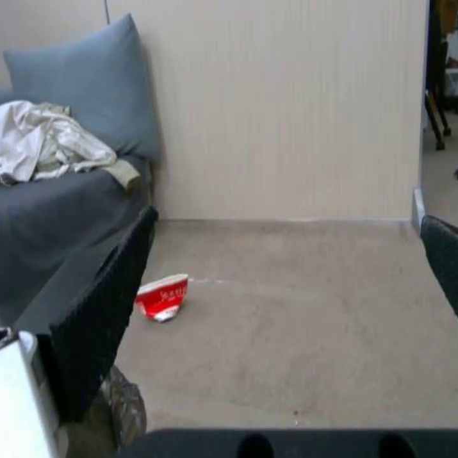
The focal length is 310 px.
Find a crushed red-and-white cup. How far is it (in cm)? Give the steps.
Position in the image: (159, 298)
Edge pixels: (139, 308), (186, 291)
Span in the image = √((186 − 139)² + (308 − 291)²) = 50 px
True span ≈ 13.9 cm
Distance = focal length × true span ÷ span in the image = 310 × 13.9 ÷ 50 = 86.2 cm
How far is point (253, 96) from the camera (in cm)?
128.0
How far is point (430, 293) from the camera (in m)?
0.883
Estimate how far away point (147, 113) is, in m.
1.345
